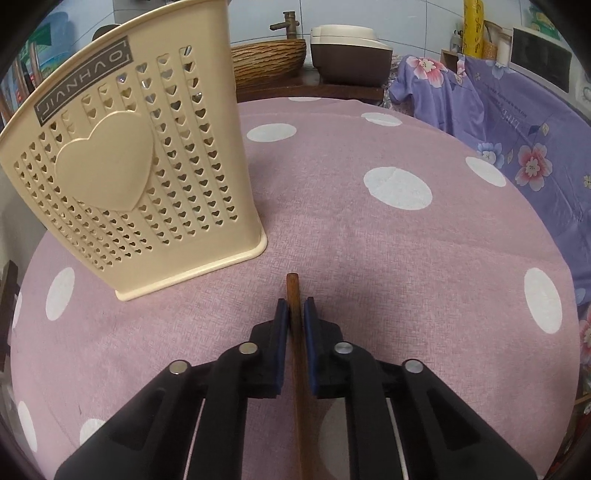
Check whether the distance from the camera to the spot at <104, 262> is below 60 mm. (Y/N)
N

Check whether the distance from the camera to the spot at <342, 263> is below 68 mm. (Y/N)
N

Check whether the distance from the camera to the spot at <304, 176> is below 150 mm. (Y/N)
N

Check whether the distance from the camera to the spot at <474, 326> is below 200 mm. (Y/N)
Y

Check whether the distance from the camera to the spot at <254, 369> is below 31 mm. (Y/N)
N

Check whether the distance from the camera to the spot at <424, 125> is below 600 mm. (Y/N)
Y

